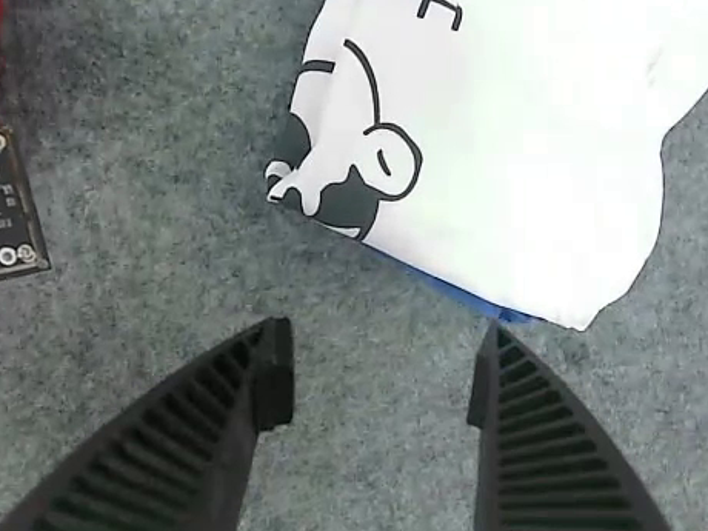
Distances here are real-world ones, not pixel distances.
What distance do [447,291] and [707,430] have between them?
0.495 ft

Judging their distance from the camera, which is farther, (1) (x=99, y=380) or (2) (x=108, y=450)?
(1) (x=99, y=380)

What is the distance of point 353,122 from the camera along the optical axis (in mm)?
240

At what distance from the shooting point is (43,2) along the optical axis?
9.91 inches

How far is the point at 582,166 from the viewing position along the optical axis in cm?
26.2

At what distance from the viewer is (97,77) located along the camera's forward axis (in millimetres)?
259

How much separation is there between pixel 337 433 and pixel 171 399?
0.196 m

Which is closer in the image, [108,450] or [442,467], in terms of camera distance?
[108,450]

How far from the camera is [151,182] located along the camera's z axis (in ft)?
0.879

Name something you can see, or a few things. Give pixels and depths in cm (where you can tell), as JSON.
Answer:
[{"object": "blue garment", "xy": [488, 305]}, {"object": "white shirt", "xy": [511, 120], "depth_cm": 25.5}]

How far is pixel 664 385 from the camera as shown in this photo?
0.337 m

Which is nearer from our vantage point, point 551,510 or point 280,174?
point 551,510

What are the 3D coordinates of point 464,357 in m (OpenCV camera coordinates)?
(0.048, 0.040, 0.308)

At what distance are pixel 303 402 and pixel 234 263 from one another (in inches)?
2.50

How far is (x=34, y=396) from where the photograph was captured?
0.857 feet

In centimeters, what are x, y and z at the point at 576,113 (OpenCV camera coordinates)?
(8.3, -5.7, 26.1)

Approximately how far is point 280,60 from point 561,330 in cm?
17.1

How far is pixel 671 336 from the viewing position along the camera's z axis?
337mm
